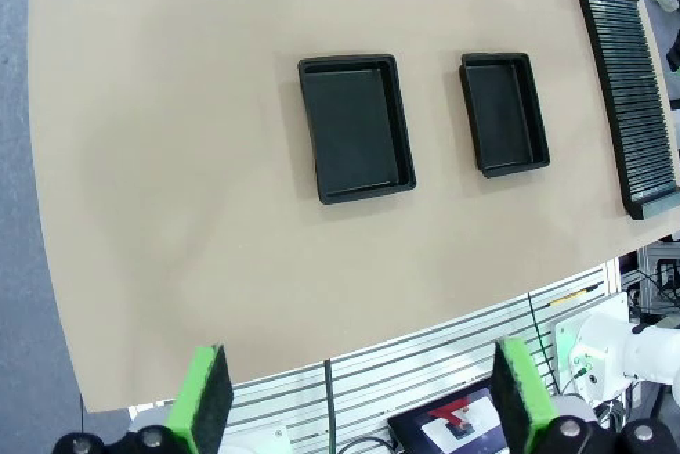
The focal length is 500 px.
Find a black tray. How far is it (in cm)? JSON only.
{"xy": [350, 92], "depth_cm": 67.1}
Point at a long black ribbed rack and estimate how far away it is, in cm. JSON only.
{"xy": [644, 158], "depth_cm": 88.6}
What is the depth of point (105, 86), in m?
0.547
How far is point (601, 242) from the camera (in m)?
0.853
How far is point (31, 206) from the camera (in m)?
1.215
